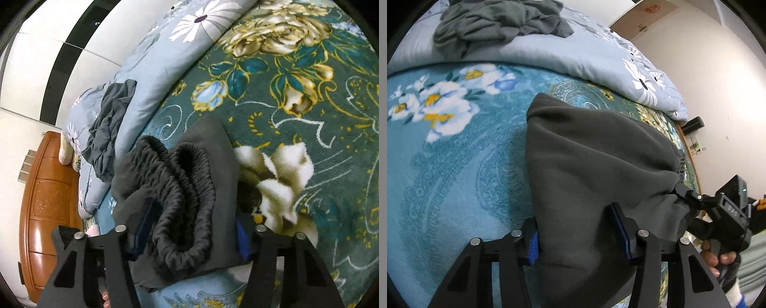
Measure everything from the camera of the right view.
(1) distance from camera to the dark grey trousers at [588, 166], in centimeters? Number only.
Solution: 11.6
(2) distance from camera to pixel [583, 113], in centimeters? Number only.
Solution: 12.9
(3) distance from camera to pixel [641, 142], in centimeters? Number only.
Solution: 13.9
